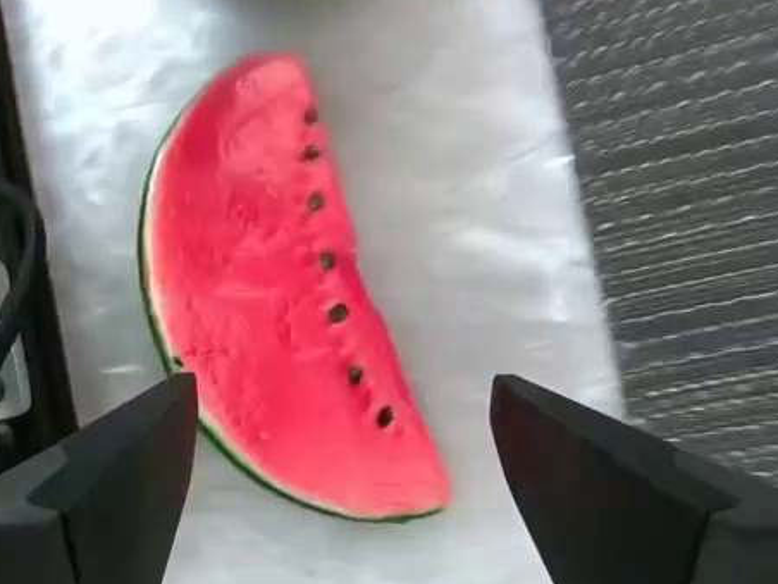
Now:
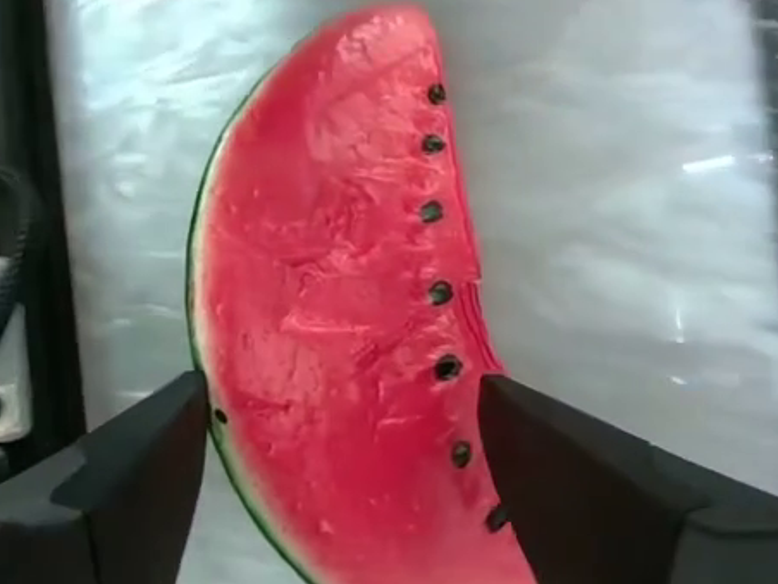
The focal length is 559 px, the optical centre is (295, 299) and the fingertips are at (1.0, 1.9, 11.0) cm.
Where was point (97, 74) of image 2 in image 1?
[61, 105]
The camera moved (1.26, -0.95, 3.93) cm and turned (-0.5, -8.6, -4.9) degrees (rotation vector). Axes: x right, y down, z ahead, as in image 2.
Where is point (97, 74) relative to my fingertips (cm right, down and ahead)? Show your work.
Match in image 1: (61, 105)
Lens distortion: small
With the camera's turn undone = (61, 105) rotated by (0.5, 8.6, 4.9) degrees = (170, 94)
Disparity in x = 170 - 97 = 73 px
Pixels from centre = 170 - 295 = -125 px
Depth = (focal length * move right - pixels from centre * move ahead) / disparity = (559 * 1.26 - (-125) * 3.93) / 73 = (704.34 - (-491.25)) / 73 = 1195.59 / 73 = 16.4 cm
Right of the camera = (x - centre x) * depth / focal length = (97 - 295) * 16.4 / 559 = -5.8 cm
Down from the camera = (y - centre y) * depth / focal length = (74 - 299) * 16.4 / 559 = -6.6 cm
From the fingertips = (right, down, depth) - fingertips = (-5.8, -6.6, 16.4) - (1.0, 1.9, 11.0) = (-6.8, -8.5, 5.4) cm
Between the fingers? no
